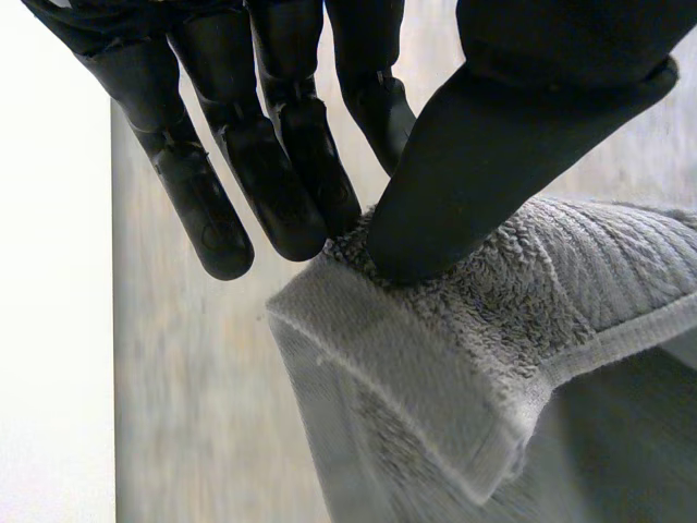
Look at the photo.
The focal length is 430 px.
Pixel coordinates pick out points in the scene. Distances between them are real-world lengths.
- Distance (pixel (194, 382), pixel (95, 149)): 0.390 m
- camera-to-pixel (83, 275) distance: 0.597 m
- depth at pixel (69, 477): 0.521 m
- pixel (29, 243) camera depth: 0.559 m
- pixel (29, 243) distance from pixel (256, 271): 0.296 m
